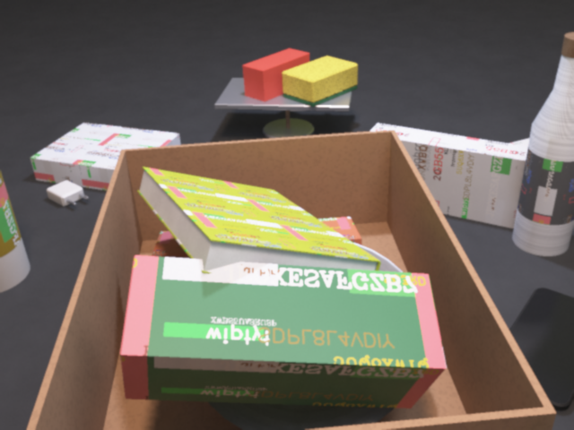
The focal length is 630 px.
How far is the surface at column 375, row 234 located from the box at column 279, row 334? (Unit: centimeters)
Around 35.4cm

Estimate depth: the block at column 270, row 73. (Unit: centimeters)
Around 91.1cm

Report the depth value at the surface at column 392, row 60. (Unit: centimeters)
Around 128.1cm

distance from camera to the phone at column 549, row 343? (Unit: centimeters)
Around 55.8cm

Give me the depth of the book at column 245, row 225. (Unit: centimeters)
Around 46.8cm

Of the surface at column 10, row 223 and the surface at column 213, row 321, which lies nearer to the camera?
The surface at column 213, row 321

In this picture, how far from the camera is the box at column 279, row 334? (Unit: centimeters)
Around 39.5cm

